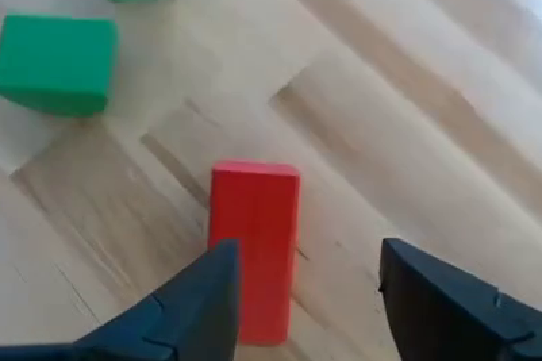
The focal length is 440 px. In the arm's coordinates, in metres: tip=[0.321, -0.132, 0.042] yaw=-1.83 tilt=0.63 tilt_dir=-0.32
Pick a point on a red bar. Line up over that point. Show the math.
Red bar: pixel (254, 246)
Where the gripper would land: (296, 271)
Gap right in the picture ≈ -0.016 m
Gap up in the picture ≈ 0.006 m
Picture right, in the arm's axes = (cos(yaw), sin(yaw)) = (cos(-1.83), sin(-1.83)) = (-0.256, -0.967)
Picture up, in the arm's axes = (-sin(yaw), cos(yaw)) = (0.967, -0.256)
Move = gap right · picture right + gap up · picture up = -0.016 · (-0.256, -0.967) + 0.006 · (0.967, -0.256) = (0.010, 0.014) m
New position = tip + move = (0.321, -0.132) + (0.010, 0.014) = (0.331, -0.118) m
Distance to move = √(0.010² + 0.014²) = 0.017 m
Lined up already (within 0.02 m)? 0.017 < 0.02, so yes
